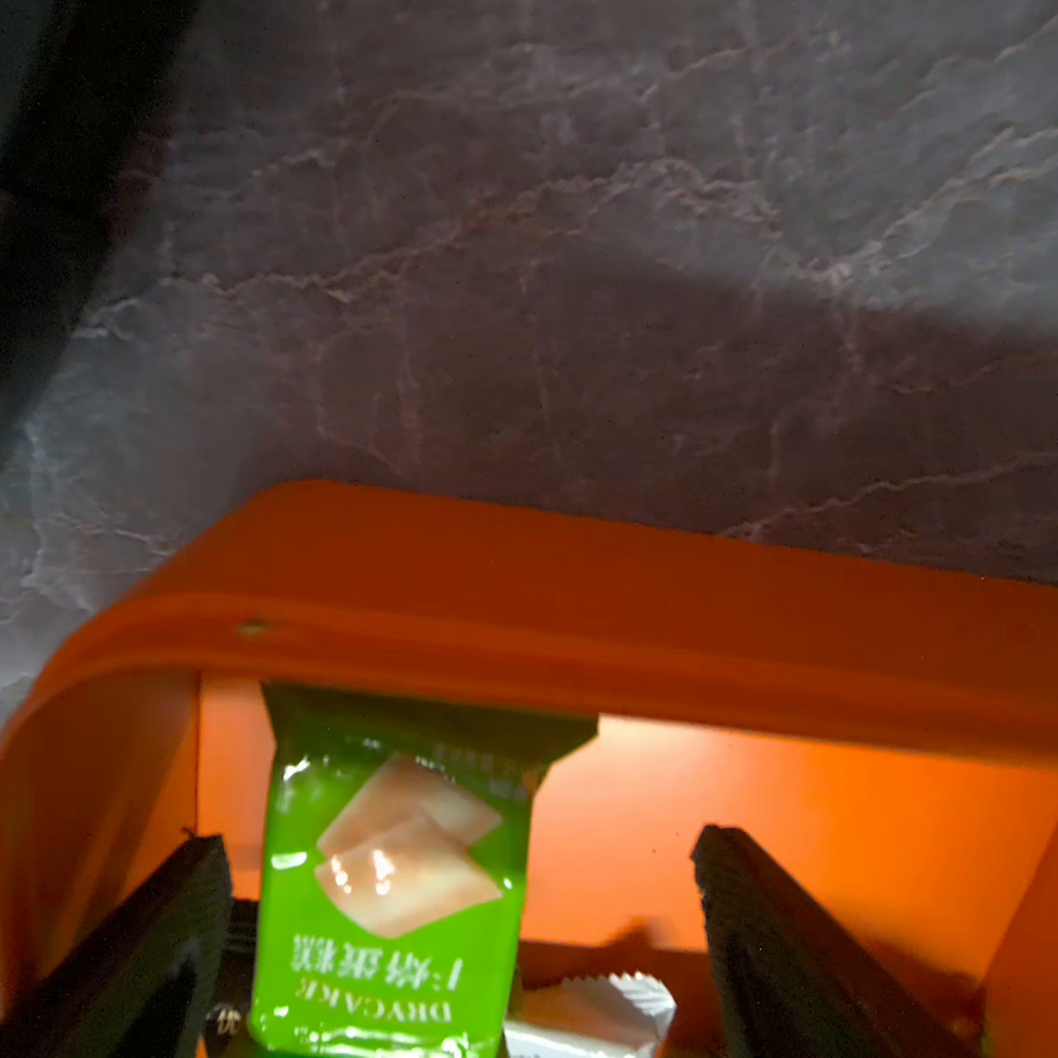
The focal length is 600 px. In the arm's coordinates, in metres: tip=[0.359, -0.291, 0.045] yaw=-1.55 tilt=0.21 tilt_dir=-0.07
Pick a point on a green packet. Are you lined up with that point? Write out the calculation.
Green packet: pixel (392, 897)
Where the gripper would land: (465, 861)
Gap right in the picture ~ -0.011 m
Gap up in the picture ~ -0.003 m
Picture right, in the arm's axes = (cos(yaw), sin(yaw)) = (cos(-1.55), sin(-1.55)) = (0.021, -1.000)
Picture up, in the arm's axes = (-sin(yaw), cos(yaw)) = (1.000, 0.021)
Move = gap right * picture right + gap up * picture up = -0.011 * (0.021, -1.000) + (-0.003) * (1.000, 0.021) = (-0.003, 0.011) m
New position = tip + move = (0.359, -0.291) + (-0.003, 0.011) = (0.356, -0.280) m
Length of the move = sqrt((-0.003)**2 + 0.011**2) = 0.011 m
Lined up (within 0.02 m)? 0.011 < 0.02, so yes
